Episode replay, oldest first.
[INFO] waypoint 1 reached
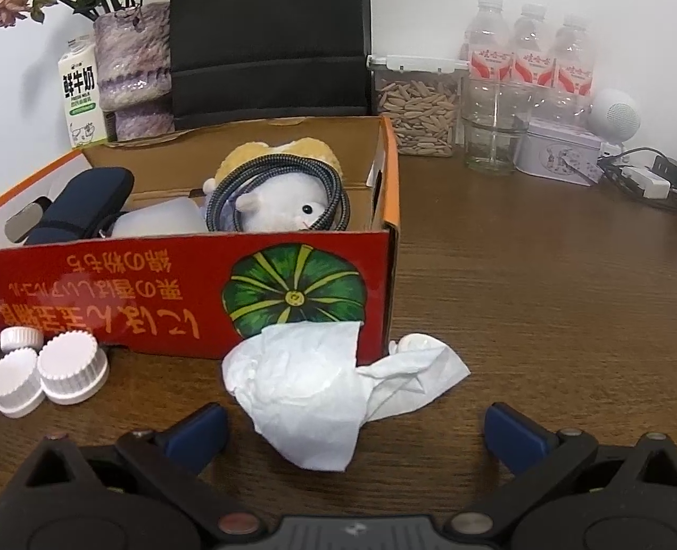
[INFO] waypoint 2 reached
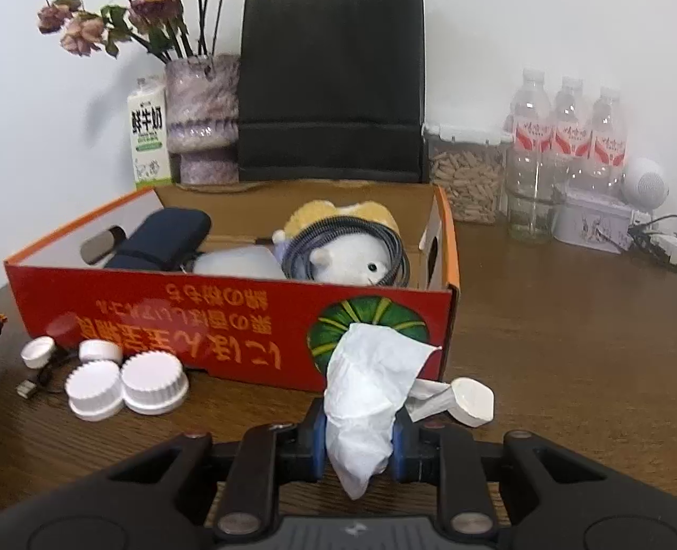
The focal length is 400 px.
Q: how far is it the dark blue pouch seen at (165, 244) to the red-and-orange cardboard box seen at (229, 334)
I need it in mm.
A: It comes to 133 millimeters.
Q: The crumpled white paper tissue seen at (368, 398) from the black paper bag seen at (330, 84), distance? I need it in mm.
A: Just about 459 millimeters.
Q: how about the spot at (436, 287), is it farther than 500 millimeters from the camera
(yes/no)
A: No.
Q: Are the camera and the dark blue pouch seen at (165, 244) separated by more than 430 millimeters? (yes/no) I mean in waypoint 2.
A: No.
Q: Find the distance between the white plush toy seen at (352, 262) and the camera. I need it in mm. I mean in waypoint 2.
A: Close to 281 millimeters.
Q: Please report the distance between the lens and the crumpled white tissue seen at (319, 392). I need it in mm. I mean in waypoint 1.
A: Roughly 125 millimeters.
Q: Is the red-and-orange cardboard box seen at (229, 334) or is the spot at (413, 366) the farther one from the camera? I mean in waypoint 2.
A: The farther one is the red-and-orange cardboard box seen at (229, 334).
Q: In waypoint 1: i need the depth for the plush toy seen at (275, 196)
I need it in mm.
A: Approximately 246 millimeters.
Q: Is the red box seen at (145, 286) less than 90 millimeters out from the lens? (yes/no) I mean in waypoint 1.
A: No.
